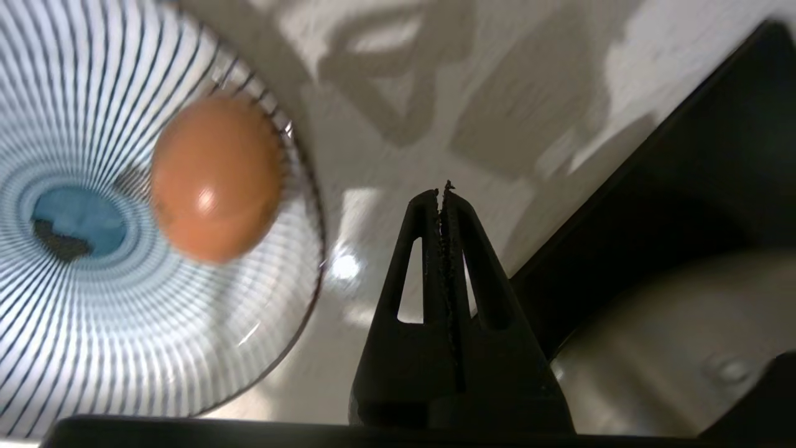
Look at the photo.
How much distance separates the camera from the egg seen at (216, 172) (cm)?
Roughly 12.9 cm.
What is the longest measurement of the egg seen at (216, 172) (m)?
Roughly 0.058 m.
